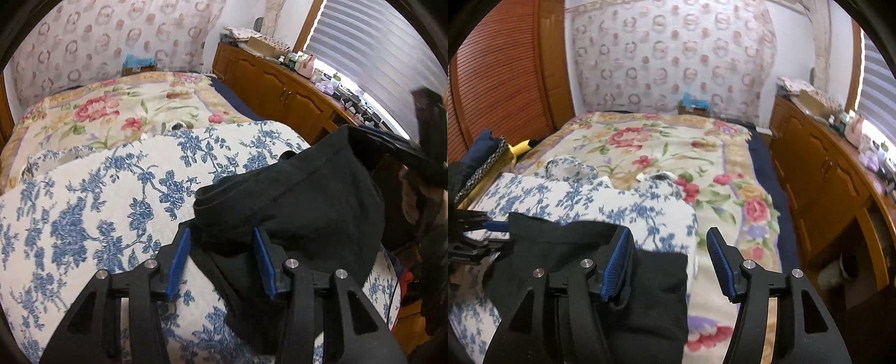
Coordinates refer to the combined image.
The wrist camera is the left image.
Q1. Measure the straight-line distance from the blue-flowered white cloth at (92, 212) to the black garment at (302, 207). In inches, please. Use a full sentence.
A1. The direct distance between the blue-flowered white cloth at (92, 212) and the black garment at (302, 207) works out to 7.5 inches.

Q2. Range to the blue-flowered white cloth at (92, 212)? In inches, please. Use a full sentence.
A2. The depth of the blue-flowered white cloth at (92, 212) is 5.1 inches.

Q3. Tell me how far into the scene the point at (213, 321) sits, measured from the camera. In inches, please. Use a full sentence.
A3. In camera coordinates, the point at (213, 321) has a depth of 4.1 inches.

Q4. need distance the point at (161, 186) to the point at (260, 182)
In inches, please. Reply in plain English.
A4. Straight-line distance, the point at (161, 186) to the point at (260, 182): 3.9 inches.

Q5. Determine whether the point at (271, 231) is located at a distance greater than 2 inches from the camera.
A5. Yes

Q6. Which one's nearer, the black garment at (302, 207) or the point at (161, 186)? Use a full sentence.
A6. From the camera's viewpoint, the closer of the black garment at (302, 207) and the point at (161, 186) is the black garment at (302, 207).

